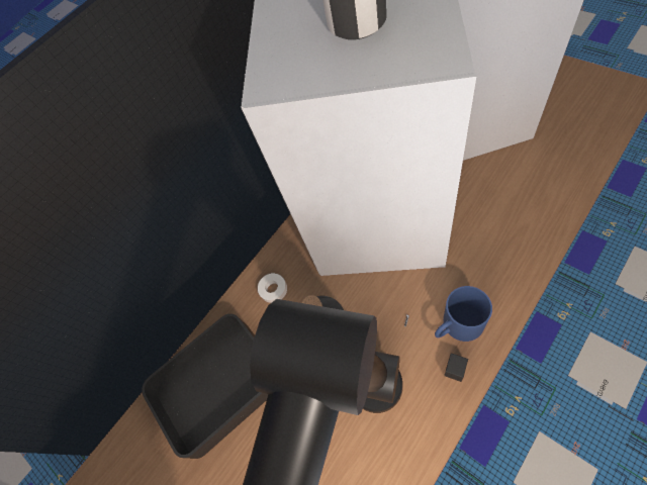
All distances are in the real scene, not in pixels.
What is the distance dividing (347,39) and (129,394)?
129.5 cm

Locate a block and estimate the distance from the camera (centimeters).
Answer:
[456, 367], 84.3 centimeters

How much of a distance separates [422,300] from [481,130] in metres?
0.434

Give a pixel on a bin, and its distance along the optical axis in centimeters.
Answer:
[205,388], 95.9 centimeters

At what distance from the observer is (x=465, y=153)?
1093 mm

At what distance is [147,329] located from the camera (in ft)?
4.294

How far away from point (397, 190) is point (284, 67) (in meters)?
0.272

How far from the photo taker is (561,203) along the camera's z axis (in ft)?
3.332

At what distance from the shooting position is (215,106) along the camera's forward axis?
1107 mm

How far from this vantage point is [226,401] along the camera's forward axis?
937 millimetres

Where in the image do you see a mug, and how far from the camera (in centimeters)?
(466, 313), 93.2 centimeters

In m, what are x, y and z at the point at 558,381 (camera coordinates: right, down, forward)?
(0.758, 0.448, 1.388)

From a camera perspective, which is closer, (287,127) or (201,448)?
(287,127)

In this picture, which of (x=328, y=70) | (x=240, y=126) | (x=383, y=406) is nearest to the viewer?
(x=328, y=70)

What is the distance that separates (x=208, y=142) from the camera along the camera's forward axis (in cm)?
114.7

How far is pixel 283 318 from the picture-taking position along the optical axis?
0.366 metres

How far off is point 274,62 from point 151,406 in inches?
28.90

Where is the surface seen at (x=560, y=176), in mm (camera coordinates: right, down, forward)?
(578, -162, 1049)

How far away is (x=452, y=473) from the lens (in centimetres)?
132.3

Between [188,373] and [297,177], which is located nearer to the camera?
[297,177]
